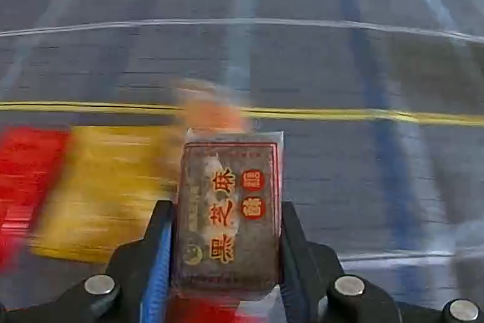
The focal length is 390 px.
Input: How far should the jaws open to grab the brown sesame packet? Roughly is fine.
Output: 30 millimeters
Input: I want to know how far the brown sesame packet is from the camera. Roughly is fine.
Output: 105 millimeters
